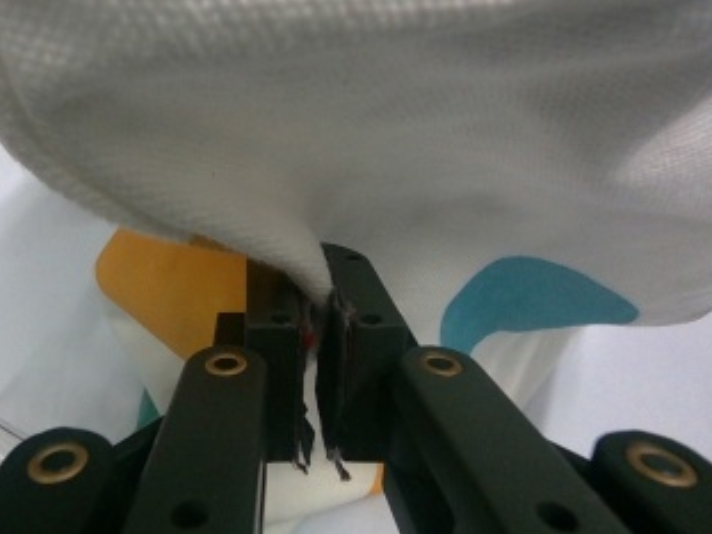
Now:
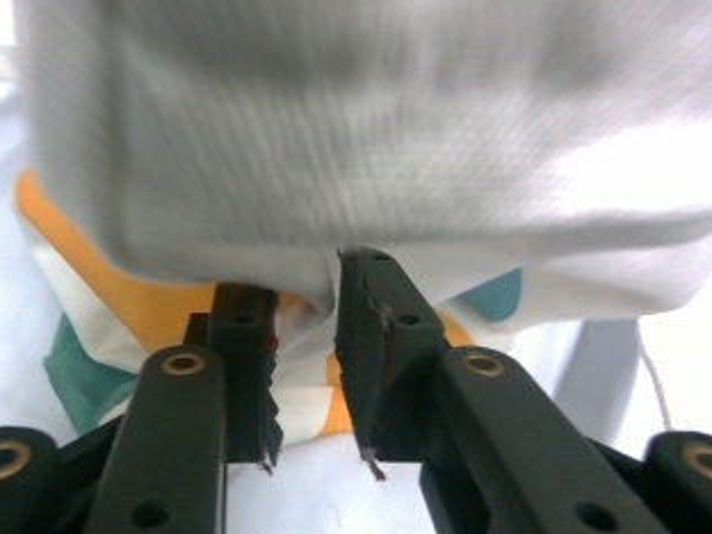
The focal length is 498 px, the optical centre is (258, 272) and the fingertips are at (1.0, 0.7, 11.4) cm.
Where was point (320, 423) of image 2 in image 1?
[368, 487]
